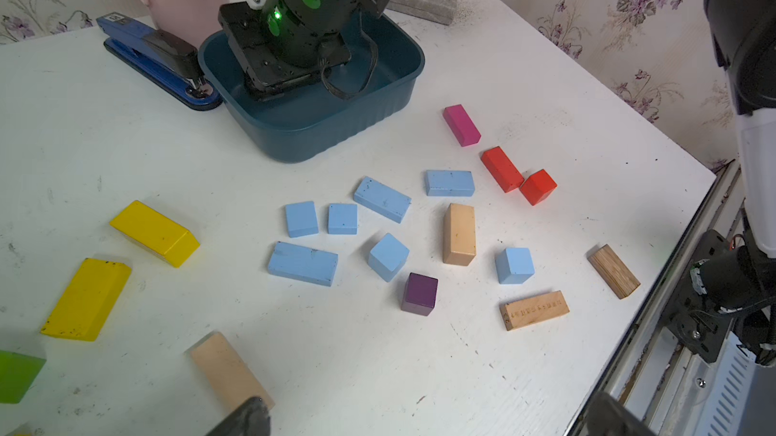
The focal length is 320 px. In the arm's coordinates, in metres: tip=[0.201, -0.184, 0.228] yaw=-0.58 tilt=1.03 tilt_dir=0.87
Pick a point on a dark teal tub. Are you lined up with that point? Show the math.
Dark teal tub: at (324, 144)
Going straight down, the gripper lands at: (379, 429)
Offset right in the picture ≈ -0.088 m
Offset up in the picture ≈ 0.271 m
Picture right, in the arm's axes = (cos(yaw), sin(yaw)) = (cos(-0.58), sin(-0.58)) = (0.836, -0.548)
Picture up, in the arm's axes = (-sin(yaw), cos(yaw)) = (0.548, 0.836)
Move = offset right × picture right + offset up × picture up = -0.088 × (0.836, -0.548) + 0.271 × (0.548, 0.836) = (0.075, 0.275) m
New position = tip + move = (0.201, -0.184) + (0.075, 0.275) = (0.276, 0.091) m
Length of the move = √(0.075² + 0.275²) = 0.285 m
Lined up (within 0.02 m)? 0.285 ≥ 0.02, so no
